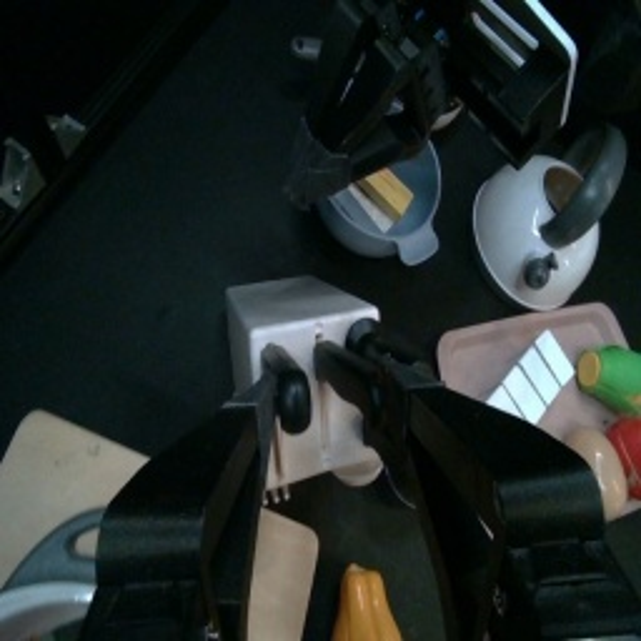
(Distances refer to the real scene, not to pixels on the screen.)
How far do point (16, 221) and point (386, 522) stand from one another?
1.126 feet

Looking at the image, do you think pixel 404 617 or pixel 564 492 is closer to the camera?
pixel 564 492

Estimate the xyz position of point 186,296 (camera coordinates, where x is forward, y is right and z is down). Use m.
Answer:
(0.333, -0.115, -0.017)

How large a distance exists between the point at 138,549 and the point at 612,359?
424 millimetres

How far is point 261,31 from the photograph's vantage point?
43.7 cm

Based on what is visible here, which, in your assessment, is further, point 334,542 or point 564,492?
point 334,542

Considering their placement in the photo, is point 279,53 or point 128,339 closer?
point 128,339

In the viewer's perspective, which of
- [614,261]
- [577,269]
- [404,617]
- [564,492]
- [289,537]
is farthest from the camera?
[614,261]

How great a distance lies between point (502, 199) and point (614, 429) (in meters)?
0.185

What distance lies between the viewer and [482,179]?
0.441m

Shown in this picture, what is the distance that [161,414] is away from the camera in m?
0.303

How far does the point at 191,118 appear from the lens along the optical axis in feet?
1.261

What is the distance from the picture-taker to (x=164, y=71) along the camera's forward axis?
1.279 ft

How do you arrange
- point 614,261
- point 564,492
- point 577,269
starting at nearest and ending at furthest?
point 564,492
point 577,269
point 614,261

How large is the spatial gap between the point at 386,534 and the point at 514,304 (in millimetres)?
217

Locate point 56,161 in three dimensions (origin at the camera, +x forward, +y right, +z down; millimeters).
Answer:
(317, -216, -99)

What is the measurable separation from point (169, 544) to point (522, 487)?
65 millimetres

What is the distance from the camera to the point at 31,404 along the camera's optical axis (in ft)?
0.939

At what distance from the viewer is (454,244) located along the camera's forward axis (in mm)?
407

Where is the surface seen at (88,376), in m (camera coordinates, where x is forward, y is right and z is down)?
(0.300, -0.179, 0.031)

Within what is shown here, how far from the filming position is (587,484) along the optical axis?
2.86 inches

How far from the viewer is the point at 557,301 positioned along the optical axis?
388 millimetres

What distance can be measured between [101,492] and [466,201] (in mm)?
392
